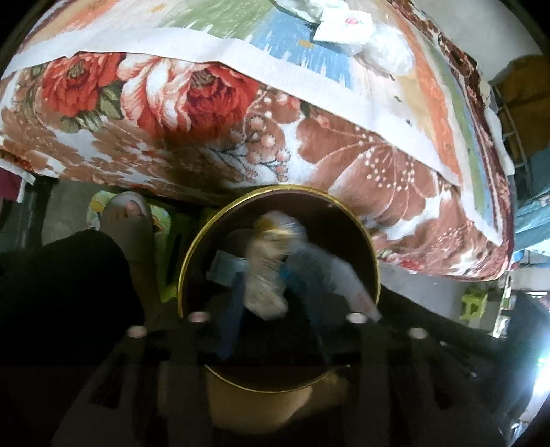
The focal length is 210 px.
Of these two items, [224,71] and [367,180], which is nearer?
[224,71]

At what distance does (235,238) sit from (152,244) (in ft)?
0.58

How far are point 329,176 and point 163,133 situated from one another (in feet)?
0.53

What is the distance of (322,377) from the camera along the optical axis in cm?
22.1

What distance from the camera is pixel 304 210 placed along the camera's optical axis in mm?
266

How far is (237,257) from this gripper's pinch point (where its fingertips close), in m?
0.33

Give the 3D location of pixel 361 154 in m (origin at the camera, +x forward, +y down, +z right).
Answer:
(0.188, -0.072, 0.082)

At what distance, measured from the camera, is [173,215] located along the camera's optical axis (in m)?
0.42

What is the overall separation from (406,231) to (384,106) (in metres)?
0.18

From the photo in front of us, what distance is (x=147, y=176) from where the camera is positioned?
29.7cm

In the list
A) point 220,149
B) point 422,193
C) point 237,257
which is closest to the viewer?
point 220,149

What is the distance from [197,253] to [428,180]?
0.29 m

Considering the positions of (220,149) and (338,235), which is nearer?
(220,149)

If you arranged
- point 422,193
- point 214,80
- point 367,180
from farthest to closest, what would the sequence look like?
point 422,193 → point 367,180 → point 214,80

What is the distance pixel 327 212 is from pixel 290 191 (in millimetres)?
66

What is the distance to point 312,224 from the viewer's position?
304 millimetres

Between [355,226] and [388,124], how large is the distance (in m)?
0.13

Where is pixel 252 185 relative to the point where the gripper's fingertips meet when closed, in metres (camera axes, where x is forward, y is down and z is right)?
(0.090, -0.079, -0.027)

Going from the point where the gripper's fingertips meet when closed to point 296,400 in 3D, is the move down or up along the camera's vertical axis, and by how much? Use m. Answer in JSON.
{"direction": "down", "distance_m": 0.234}

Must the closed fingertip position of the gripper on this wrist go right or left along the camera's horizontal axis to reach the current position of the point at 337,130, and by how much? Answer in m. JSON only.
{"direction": "right", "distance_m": 0.056}

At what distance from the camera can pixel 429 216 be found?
9.68 inches

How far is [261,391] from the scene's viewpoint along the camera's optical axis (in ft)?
0.62

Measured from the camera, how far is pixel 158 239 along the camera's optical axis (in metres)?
0.40

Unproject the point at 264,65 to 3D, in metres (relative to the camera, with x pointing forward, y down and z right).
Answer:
(0.150, -0.146, -0.013)

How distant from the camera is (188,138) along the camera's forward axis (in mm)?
162

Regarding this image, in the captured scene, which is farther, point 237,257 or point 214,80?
point 237,257

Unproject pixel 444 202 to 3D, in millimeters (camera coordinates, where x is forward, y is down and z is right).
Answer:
(244, -38, 251)
